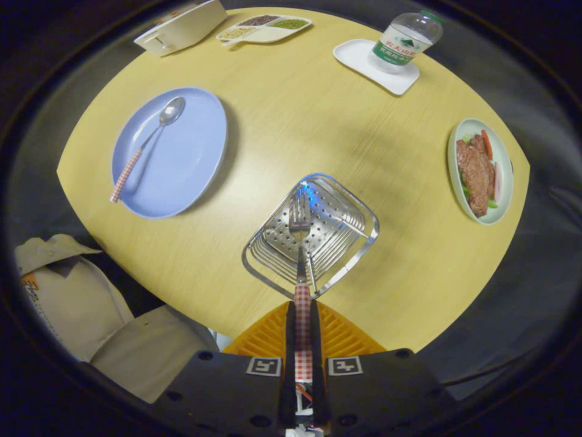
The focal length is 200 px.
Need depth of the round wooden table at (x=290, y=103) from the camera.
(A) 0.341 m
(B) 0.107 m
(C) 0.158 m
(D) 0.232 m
D

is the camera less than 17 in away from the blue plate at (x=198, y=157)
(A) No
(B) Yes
B

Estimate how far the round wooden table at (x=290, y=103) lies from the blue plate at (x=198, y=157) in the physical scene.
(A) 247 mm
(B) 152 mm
B

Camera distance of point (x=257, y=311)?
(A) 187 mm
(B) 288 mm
B

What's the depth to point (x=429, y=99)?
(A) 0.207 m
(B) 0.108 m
A

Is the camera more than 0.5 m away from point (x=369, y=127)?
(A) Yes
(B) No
B

